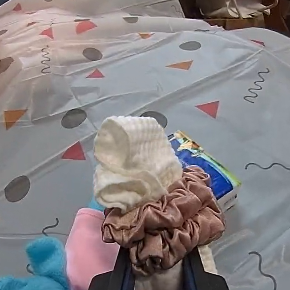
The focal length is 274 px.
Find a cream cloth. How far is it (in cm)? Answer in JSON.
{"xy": [135, 157], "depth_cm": 10.4}
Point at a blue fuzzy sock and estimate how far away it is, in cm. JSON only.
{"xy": [30, 279], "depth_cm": 13.5}
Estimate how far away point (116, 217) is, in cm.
10.5
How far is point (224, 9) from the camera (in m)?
0.699
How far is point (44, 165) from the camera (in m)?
0.265
